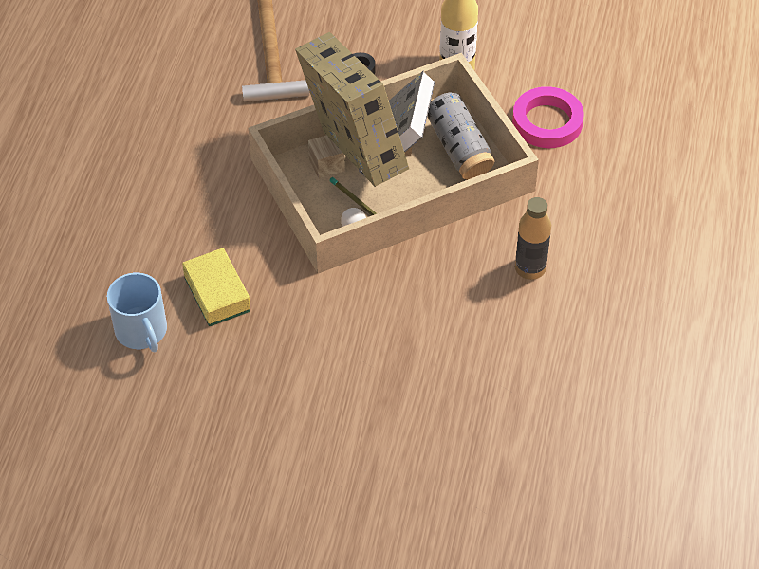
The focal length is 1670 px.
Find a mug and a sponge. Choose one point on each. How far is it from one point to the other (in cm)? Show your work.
Mug: pixel (137, 311), depth ≈ 250.3 cm
Sponge: pixel (216, 286), depth ≈ 248.8 cm
Gap across the image ≈ 12.7 cm
Depth gap = 250.3 − 248.8 = 1.5 cm
Straight-line distance = √(gap across the image² + depth gap²) = √(12.7² + 1.5²) = 12.8 cm
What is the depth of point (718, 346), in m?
2.465
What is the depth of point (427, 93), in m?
2.595
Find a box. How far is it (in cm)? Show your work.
Pixel: (353, 108)
Edge pixels: (327, 33), (379, 183)
Size in the image = √((379 − 327)² + (183 − 33)²) = 159 px
True size ≈ 25.1 cm
Distance from the camera = focal length × true size / size in the image = 1670 × 25.1 / 159 = 263.6 cm
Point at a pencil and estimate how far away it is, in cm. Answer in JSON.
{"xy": [352, 196], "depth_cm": 262.8}
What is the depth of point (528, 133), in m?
2.693
